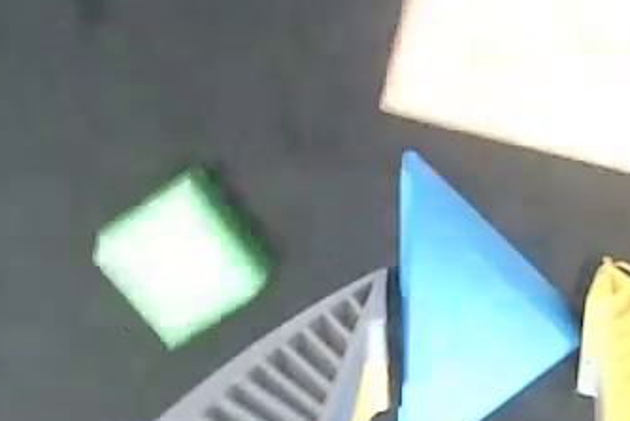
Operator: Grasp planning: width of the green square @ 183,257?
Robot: I'd say 0.043 metres.
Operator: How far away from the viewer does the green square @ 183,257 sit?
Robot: 0.234 metres or so.
